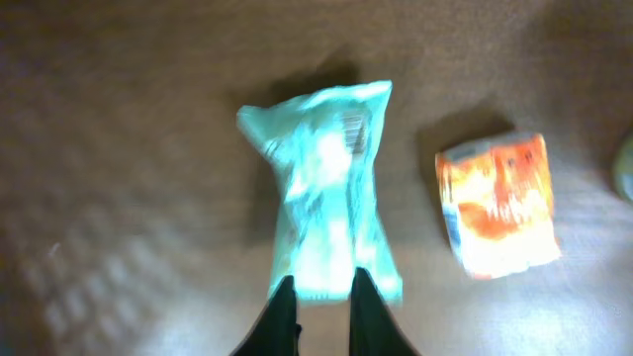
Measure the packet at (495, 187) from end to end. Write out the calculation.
Actual span ≈ 8.0 cm
Edges: (487, 139), (509, 273)
Span in the image = √((509 - 487)² + (273 - 139)²) = 136 px
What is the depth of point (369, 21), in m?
0.18
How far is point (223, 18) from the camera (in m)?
0.18
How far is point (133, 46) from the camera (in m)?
0.19
